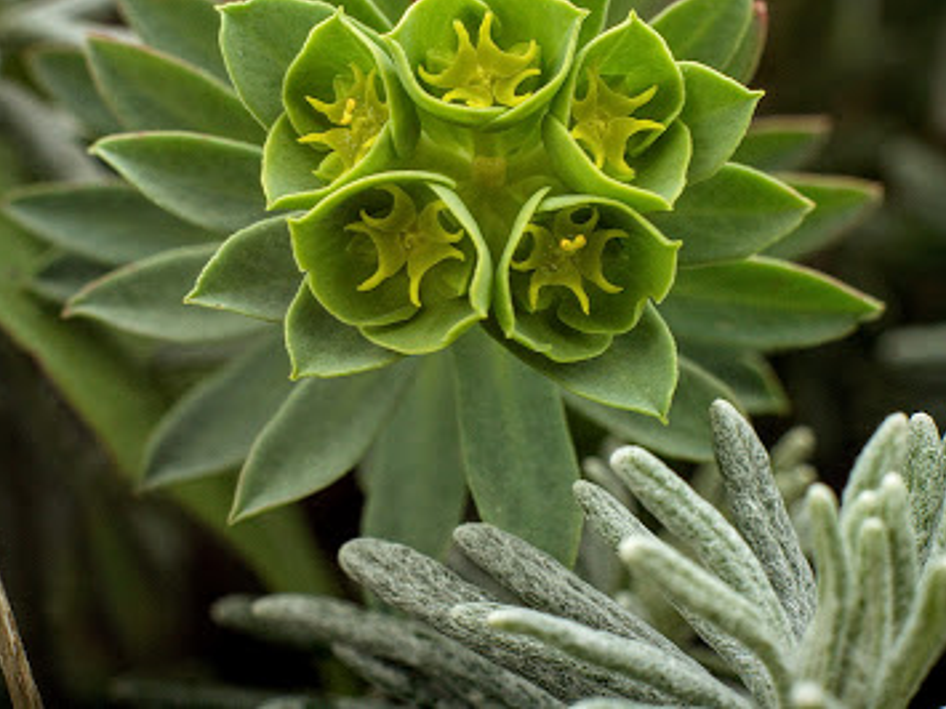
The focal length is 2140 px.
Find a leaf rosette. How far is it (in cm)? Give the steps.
Location: (462, 203)
Endpoints: (22, 203), (870, 187)
Span in pixels = √((870 − 22)² + (203 − 187)²) = 848 px
True span ≈ 6.8 cm
Depth = focal length × true span / span in pixels = 2140 × 6.8 / 848 = 17.2 cm
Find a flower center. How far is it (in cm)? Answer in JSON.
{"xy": [406, 241], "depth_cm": 16.8}
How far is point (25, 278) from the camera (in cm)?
20.0
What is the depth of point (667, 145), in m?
0.167
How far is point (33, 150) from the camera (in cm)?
22.2
